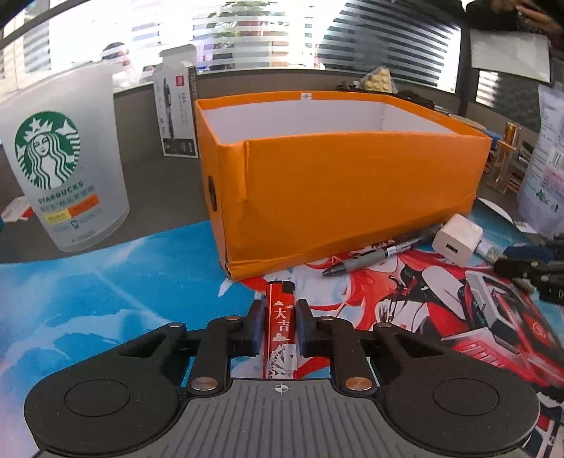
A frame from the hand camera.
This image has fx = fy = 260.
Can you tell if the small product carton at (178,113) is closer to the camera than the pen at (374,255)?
No.
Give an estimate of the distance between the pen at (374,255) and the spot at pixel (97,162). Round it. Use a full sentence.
The segment joining the pen at (374,255) and the spot at pixel (97,162) has a length of 27cm.
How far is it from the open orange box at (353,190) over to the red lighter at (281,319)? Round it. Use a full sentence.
The open orange box at (353,190) and the red lighter at (281,319) are 10cm apart.
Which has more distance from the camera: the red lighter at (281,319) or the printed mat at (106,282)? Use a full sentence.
Looking at the printed mat at (106,282) and the red lighter at (281,319), the one further back is the printed mat.
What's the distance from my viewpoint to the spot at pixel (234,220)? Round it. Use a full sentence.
The spot at pixel (234,220) lies at roughly 16cm from the camera.
